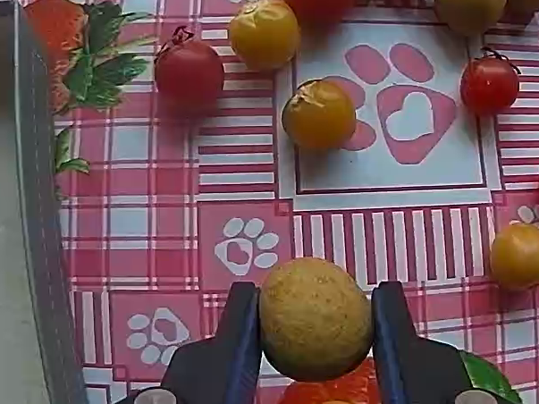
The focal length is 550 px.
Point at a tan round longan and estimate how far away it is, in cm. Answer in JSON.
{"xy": [314, 320], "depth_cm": 10.8}
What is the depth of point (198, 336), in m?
0.17
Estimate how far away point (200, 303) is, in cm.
16.8
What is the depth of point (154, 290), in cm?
16.7
